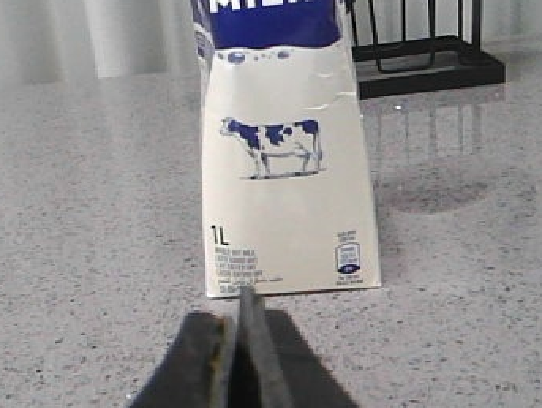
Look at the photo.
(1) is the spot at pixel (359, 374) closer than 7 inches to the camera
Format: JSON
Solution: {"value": false}
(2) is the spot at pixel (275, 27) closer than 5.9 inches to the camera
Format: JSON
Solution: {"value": false}
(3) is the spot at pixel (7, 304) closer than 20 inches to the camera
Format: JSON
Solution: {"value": true}
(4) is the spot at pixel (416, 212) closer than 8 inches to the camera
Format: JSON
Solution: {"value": false}
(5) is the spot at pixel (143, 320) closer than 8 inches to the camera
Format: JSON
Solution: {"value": false}
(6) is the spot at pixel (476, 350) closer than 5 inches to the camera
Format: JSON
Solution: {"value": false}
